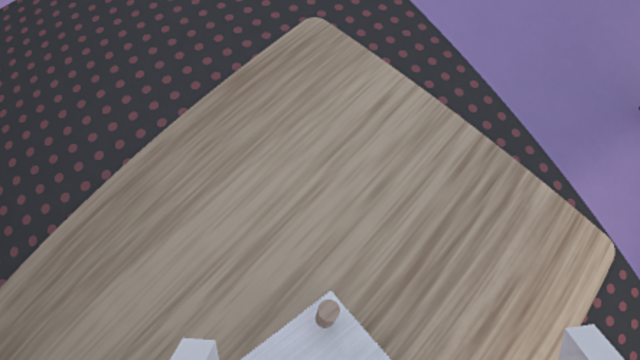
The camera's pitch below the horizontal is 65 degrees.
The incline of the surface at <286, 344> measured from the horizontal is 0 degrees.
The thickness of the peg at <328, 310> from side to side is 1.2 centimetres.
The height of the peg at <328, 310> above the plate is 4.0 centimetres.
